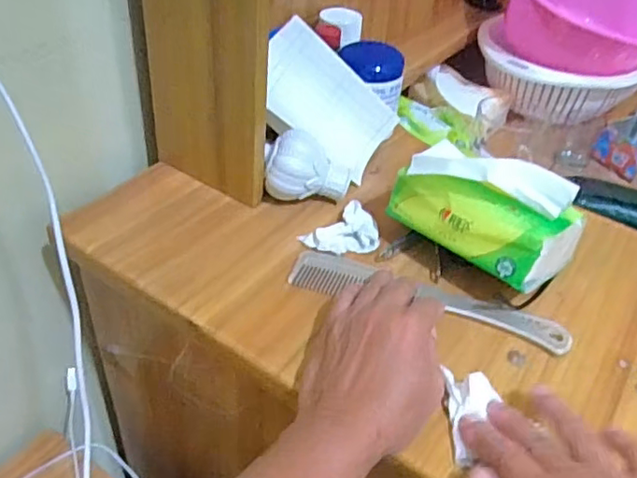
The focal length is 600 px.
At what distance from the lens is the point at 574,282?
1.677ft

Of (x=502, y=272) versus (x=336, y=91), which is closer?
(x=502, y=272)

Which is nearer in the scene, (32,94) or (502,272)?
(502,272)

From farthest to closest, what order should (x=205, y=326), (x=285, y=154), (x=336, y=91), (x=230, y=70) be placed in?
(x=336, y=91) → (x=285, y=154) → (x=230, y=70) → (x=205, y=326)

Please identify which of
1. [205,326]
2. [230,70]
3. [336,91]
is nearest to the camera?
[205,326]

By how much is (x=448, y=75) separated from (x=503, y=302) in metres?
0.485

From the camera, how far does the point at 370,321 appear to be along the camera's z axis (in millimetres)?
389

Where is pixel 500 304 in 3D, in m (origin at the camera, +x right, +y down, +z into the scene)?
(0.143, 0.052, 0.475)

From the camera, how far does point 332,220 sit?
0.544 m

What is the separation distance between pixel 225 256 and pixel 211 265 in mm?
16

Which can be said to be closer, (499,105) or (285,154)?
(285,154)

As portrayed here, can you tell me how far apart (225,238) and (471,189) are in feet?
0.697

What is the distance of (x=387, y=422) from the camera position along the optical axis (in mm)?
356

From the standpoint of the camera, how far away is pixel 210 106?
1.707 feet

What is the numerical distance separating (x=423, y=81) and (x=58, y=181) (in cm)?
53.2

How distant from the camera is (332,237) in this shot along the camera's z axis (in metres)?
0.524

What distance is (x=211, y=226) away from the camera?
539mm

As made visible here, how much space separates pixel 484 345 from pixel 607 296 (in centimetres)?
12.9

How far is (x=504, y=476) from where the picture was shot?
0.338 metres

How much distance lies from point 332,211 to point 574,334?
23.0cm

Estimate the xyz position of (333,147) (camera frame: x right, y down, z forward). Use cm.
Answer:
(1.6, -9.3, 61.4)

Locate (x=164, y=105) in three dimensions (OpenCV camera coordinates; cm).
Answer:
(-14.1, -12.3, 55.6)

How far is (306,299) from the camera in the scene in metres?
0.474
